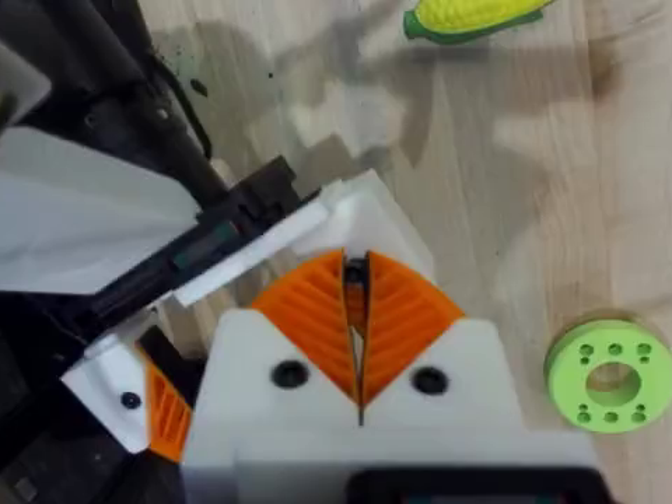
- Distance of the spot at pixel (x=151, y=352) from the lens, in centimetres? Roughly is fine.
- 25cm
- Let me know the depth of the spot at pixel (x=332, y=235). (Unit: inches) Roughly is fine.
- 8in
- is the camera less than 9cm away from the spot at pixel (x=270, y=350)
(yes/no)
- No
